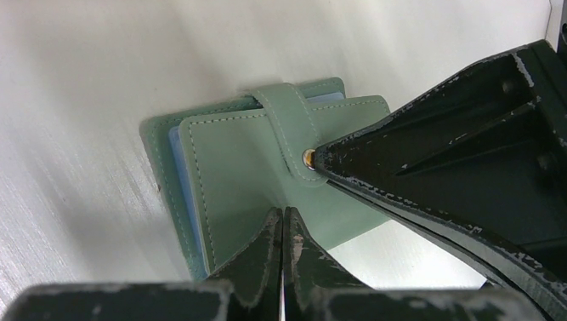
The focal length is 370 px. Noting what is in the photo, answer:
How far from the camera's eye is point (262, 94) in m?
0.154

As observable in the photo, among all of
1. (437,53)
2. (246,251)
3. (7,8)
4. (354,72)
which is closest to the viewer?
(246,251)

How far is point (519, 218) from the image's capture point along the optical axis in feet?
0.326

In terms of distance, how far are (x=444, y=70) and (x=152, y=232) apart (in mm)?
210

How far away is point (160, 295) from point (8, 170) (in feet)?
0.389

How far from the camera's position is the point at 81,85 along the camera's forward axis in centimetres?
13.3

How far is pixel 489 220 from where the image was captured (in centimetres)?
10.3

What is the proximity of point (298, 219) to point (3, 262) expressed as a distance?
9.7cm

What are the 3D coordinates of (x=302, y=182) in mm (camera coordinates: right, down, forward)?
(8, 9, 156)

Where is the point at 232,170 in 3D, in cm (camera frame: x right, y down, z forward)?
(-1.9, 0.4, 13.9)

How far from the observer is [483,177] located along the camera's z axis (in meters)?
0.111

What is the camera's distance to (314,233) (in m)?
0.164

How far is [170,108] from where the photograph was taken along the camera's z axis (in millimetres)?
149

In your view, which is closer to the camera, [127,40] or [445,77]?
[127,40]

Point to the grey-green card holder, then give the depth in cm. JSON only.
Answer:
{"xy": [249, 170], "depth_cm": 14.3}

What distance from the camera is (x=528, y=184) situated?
0.103m

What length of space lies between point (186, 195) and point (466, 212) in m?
0.097

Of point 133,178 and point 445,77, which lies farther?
point 445,77
